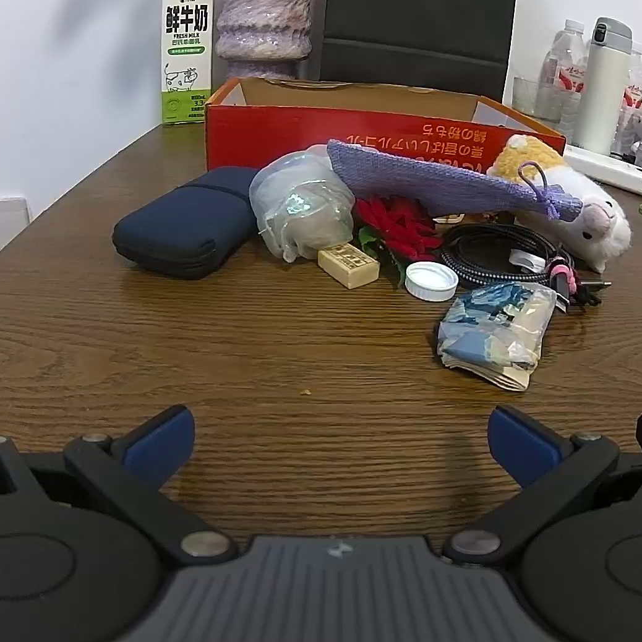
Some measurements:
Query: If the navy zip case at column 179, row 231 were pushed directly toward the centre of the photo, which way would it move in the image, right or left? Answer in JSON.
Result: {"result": "right"}
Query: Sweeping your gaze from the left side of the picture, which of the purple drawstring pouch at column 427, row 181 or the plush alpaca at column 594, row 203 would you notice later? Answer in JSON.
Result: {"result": "the plush alpaca"}
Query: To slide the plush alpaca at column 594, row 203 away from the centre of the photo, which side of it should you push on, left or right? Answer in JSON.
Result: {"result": "left"}
